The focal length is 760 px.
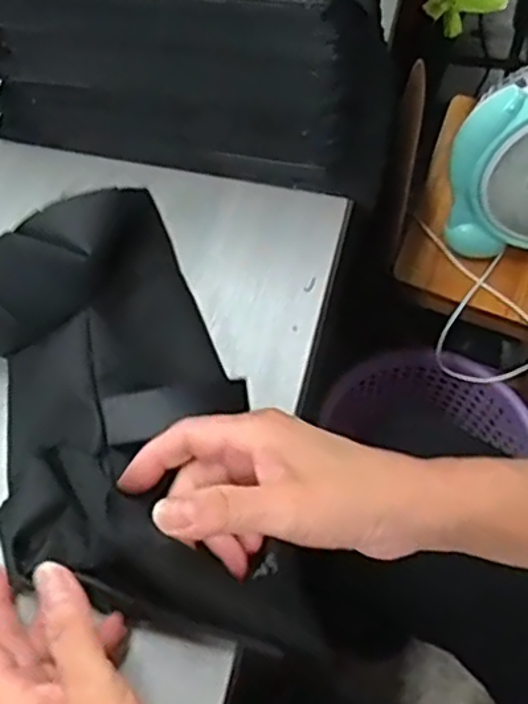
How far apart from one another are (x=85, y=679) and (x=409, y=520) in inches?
6.09

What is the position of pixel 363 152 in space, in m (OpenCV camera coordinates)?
(0.069, -0.142, 0.526)

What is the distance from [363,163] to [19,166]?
0.252 meters

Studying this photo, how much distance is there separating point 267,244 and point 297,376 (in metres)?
0.098

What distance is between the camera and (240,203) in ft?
1.771

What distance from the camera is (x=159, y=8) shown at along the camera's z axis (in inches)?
17.41

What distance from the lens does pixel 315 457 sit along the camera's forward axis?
368mm

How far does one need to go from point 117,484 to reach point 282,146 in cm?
25.6

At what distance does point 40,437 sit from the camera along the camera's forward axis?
0.421 meters

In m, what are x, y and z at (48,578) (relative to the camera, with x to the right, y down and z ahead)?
(-0.099, 0.101, 0.357)

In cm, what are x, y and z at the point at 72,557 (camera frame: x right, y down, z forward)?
(-10.2, 10.5, 41.0)

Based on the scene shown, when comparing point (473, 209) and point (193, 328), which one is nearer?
point (193, 328)

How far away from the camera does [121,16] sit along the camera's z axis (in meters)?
0.450

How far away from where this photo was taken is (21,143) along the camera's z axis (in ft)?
1.813

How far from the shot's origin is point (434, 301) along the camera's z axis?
886mm

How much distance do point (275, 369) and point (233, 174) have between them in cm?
15.3

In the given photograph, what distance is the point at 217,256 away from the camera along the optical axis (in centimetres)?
51.3

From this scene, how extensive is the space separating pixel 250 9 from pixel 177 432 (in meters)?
0.248

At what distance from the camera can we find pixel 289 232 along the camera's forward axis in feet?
1.749
